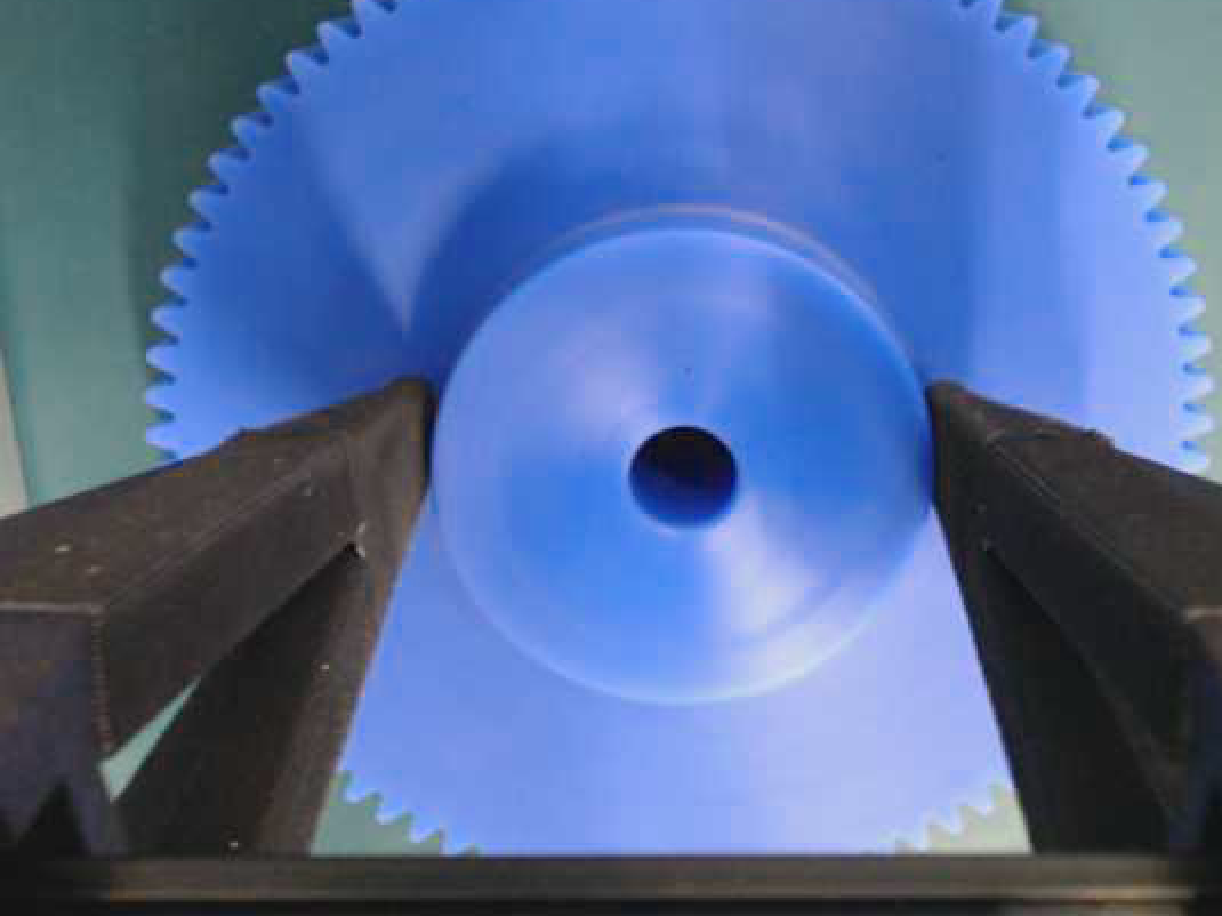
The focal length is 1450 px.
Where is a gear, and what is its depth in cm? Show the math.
Position in the image: (688, 186)
Opposite edges: (170, 377), (1200, 370)
Apparent span = √((1200 - 170)² + (377 - 370)²) = 1030 px
Real span ≈ 11.9 cm
Distance from the camera = focal length × real span / apparent span = 1450 × 11.9 / 1030 = 16.8 cm
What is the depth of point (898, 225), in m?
0.164
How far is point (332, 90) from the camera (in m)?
0.157
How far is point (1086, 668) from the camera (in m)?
0.132
